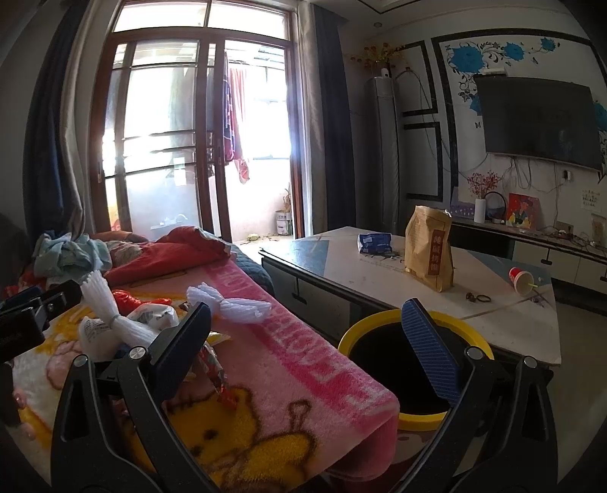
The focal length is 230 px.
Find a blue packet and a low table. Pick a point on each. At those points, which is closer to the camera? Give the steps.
Blue packet: pixel (374, 242), depth ≈ 104.8 cm
Low table: pixel (379, 276), depth ≈ 80.4 cm
Comparison: 80.4 < 104.8
Closer to the camera: low table
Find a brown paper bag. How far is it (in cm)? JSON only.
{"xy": [428, 250], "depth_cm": 65.1}
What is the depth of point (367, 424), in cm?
17.1
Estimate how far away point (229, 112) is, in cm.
202.7
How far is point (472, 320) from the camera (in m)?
0.471
